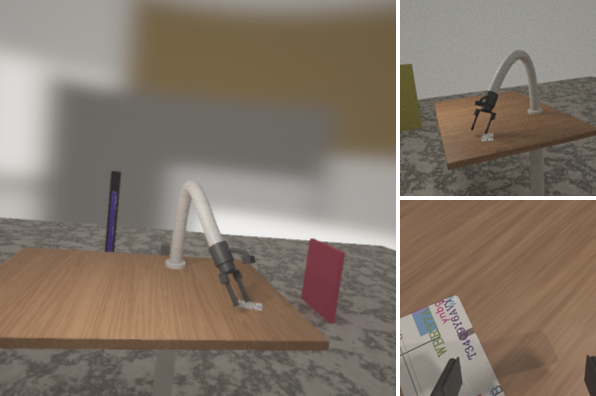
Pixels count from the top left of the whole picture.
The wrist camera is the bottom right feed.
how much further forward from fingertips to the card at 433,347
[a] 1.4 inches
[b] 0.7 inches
[b]
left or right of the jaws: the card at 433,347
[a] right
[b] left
[b]
